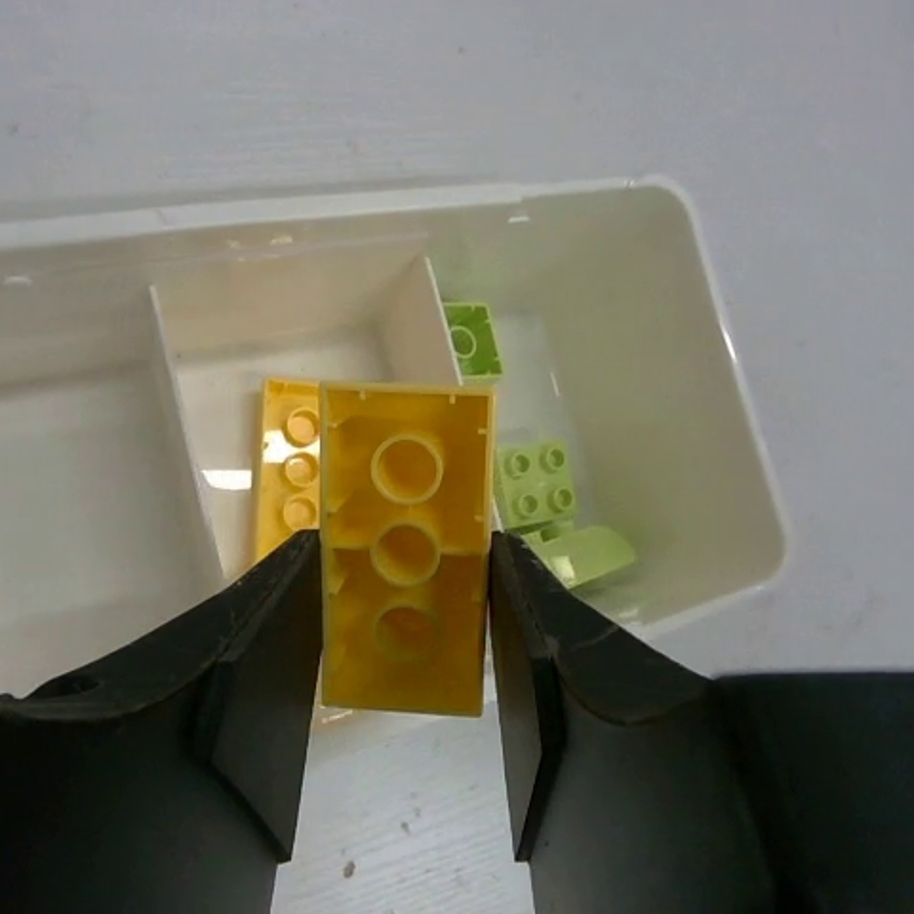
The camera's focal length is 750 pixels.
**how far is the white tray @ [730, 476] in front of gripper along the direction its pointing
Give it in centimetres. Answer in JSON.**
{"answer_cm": 7.7}

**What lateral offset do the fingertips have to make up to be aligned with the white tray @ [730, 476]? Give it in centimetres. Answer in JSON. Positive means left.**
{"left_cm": -10.3}

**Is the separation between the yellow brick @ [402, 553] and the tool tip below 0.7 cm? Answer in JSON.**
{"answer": false}

